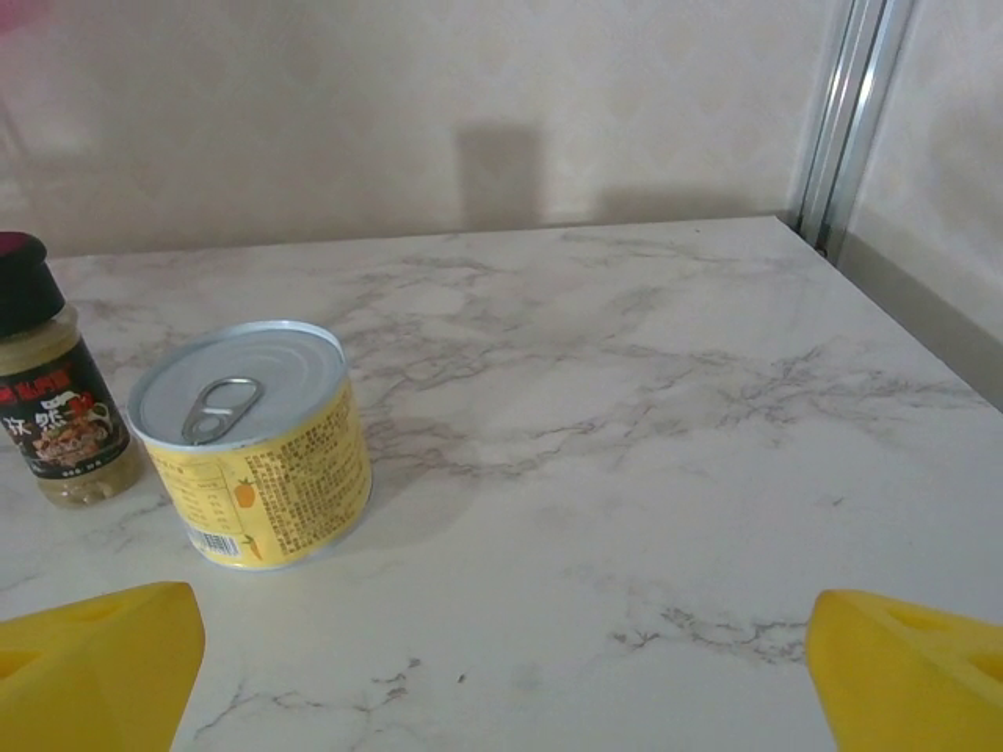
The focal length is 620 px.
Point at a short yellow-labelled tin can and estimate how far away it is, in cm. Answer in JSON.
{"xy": [259, 441], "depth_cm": 19.4}
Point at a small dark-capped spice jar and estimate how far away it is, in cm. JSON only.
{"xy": [57, 415], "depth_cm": 23.1}
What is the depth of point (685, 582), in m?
0.22
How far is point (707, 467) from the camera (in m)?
0.26
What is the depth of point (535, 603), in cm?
21.2
